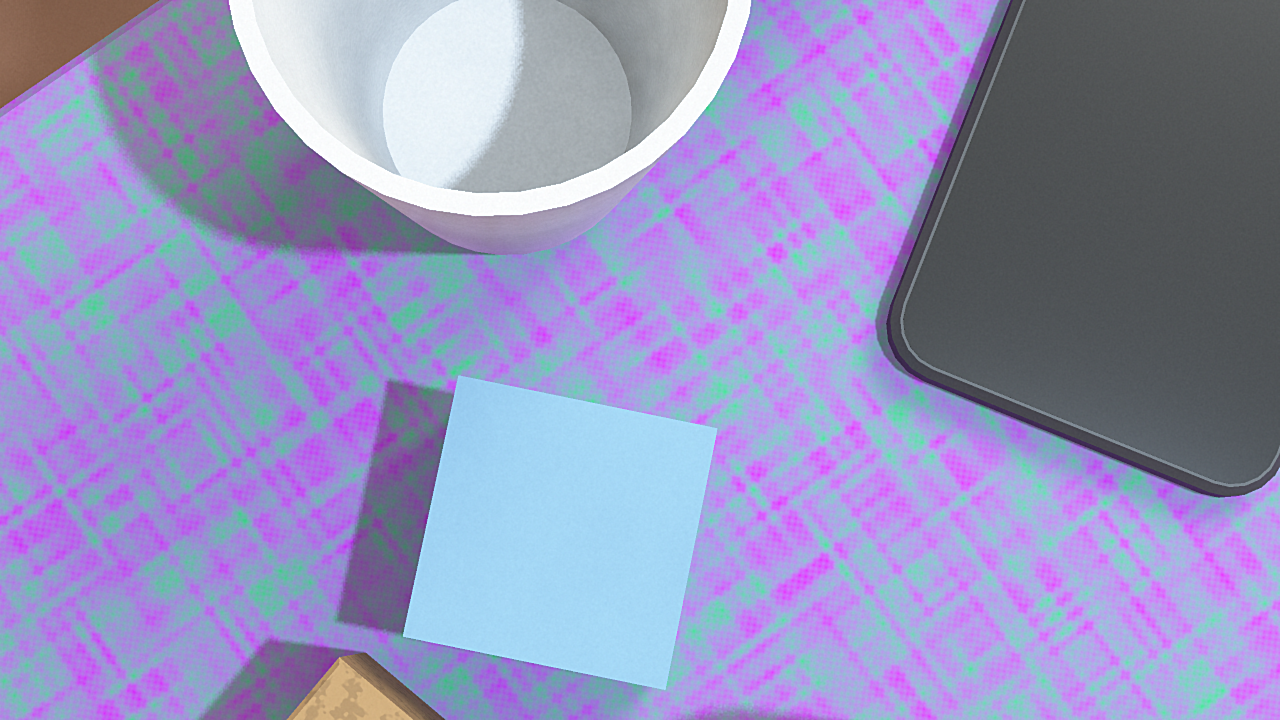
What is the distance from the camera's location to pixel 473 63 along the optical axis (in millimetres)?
397

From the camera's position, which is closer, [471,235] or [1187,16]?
[471,235]

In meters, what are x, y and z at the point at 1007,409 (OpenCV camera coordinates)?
(0.064, 0.009, 0.391)

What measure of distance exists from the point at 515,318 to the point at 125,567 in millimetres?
80

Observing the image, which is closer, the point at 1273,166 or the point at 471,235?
the point at 471,235

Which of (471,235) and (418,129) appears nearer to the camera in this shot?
(471,235)

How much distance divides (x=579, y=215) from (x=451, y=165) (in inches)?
2.66

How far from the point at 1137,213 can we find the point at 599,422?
108 mm

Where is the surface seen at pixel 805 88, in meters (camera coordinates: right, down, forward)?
(0.030, -0.048, 0.403)

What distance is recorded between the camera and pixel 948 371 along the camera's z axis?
0.389 meters

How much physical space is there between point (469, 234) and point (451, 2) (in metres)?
0.069

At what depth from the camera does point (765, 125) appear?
0.402 metres

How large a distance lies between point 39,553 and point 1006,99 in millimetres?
185

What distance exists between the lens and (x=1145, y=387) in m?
0.390

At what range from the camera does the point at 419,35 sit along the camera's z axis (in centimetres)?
39.7

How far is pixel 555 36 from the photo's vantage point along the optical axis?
398 millimetres

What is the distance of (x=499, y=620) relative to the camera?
34.9cm

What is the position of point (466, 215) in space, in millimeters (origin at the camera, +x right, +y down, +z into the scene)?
(-23, -19, 300)

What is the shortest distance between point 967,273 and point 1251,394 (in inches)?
2.10

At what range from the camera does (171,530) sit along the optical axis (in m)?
0.390

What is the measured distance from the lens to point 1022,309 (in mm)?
391
